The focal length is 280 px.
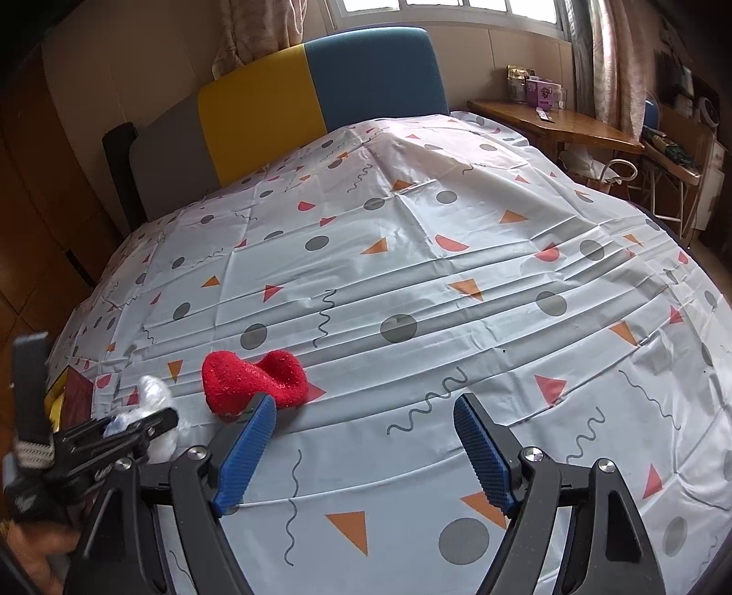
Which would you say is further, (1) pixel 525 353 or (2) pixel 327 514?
(1) pixel 525 353

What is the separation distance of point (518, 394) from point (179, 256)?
21.90 inches

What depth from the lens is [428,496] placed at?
5.72 inches

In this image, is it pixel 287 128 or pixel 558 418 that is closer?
pixel 558 418

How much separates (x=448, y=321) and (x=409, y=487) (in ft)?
0.43

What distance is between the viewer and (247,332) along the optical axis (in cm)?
26.5

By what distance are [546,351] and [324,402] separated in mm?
177

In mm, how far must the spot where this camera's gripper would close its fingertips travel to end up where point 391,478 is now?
72

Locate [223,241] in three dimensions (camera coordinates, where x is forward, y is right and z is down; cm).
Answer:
(43.4, -24.4, -13.6)

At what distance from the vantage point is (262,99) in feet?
1.97

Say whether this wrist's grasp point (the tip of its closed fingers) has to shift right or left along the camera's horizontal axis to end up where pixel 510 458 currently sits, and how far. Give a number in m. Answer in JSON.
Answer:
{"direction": "right", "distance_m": 0.043}

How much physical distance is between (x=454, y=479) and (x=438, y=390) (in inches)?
2.55

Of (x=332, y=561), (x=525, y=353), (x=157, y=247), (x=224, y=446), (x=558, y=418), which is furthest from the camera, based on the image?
(x=157, y=247)

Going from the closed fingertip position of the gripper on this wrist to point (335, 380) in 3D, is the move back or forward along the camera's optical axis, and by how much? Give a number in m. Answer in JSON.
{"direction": "forward", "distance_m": 0.084}

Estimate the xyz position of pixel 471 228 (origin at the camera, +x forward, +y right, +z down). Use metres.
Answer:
(0.291, 0.122, -0.103)

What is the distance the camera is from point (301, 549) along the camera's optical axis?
133mm

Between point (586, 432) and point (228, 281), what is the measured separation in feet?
1.31

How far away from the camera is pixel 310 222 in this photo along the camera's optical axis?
38.0cm

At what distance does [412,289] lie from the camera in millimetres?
255

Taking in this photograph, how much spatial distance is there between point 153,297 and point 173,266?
0.287 feet

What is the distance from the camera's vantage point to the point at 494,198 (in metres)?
0.30

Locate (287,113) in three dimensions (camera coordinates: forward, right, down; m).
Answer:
(0.637, -0.222, -0.601)

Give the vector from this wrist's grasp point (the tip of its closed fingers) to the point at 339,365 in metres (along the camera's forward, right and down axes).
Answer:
(0.092, -0.021, 0.000)

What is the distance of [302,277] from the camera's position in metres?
0.30

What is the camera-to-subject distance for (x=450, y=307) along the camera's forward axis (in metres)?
0.23

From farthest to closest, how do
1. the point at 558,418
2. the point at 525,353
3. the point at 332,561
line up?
the point at 525,353 → the point at 558,418 → the point at 332,561
